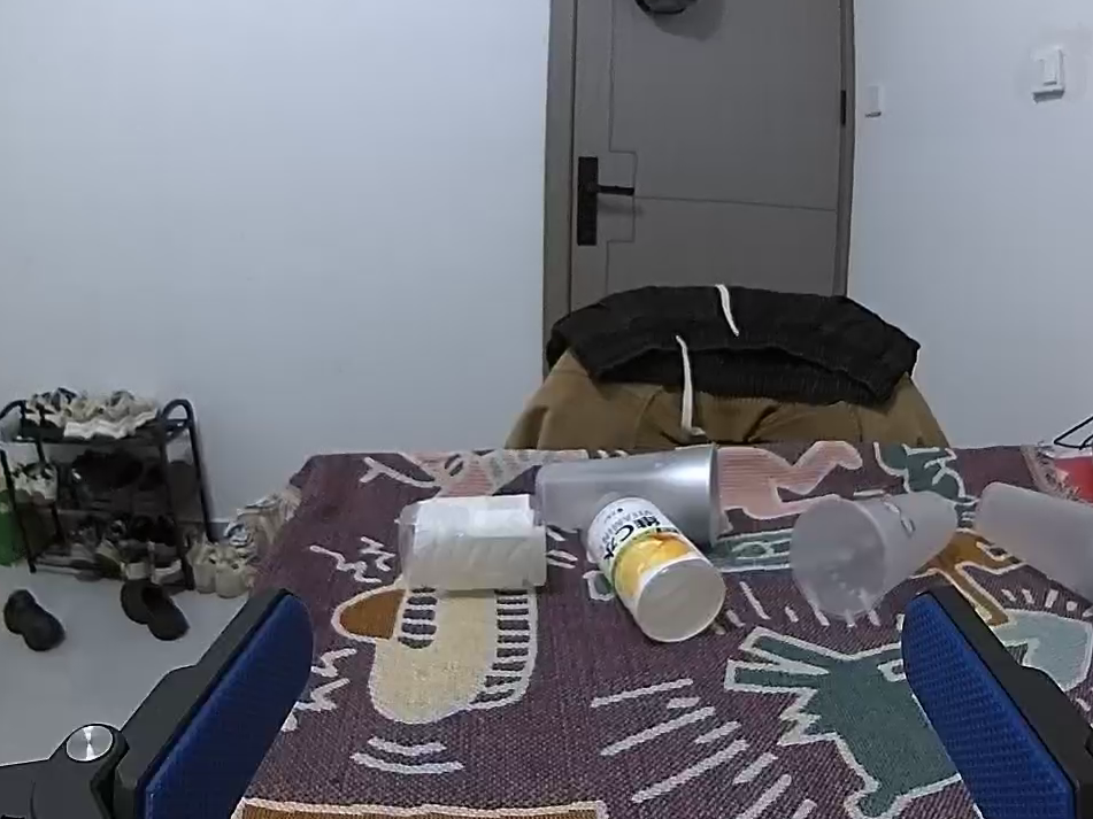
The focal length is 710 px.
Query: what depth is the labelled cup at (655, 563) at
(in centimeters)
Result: 43.8 centimeters
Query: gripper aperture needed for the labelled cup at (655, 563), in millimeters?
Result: 61 millimeters
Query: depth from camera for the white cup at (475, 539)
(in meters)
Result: 0.480 meters
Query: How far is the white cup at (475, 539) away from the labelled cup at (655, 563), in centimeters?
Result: 12.9 centimeters
